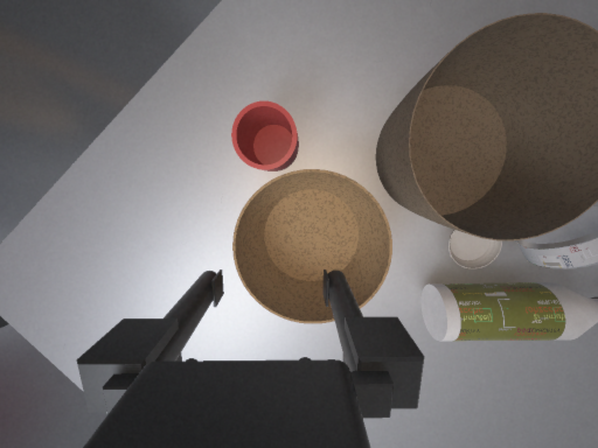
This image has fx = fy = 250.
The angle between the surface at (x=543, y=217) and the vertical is 1°.
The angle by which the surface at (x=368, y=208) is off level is 77°.
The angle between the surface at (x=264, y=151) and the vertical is 90°.
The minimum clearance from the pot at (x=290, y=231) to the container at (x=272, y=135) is 0.9 cm.
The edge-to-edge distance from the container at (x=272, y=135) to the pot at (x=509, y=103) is 9.4 cm.
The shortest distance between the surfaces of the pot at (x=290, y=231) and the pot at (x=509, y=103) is 2.5 cm.
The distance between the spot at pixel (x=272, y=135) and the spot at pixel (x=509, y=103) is 27.9 cm.
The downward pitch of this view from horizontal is 80°.
